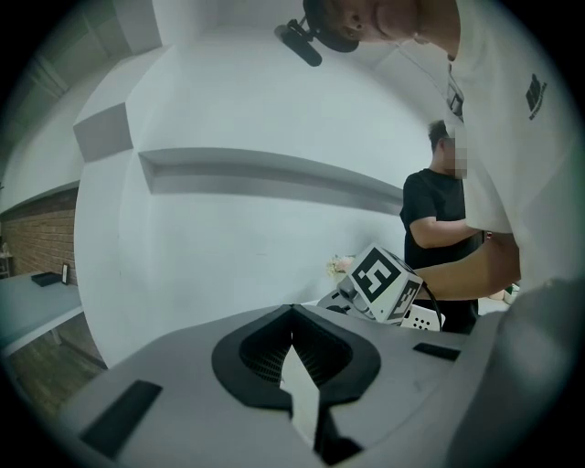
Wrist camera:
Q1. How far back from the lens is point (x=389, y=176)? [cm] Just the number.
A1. 74

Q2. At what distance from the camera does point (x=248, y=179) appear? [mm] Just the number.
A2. 658

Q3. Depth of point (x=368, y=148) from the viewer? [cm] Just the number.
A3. 69

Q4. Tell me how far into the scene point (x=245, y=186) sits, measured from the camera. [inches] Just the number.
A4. 26

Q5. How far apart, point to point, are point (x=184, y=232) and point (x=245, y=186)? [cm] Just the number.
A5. 39

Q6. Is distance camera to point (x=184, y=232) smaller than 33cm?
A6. nope

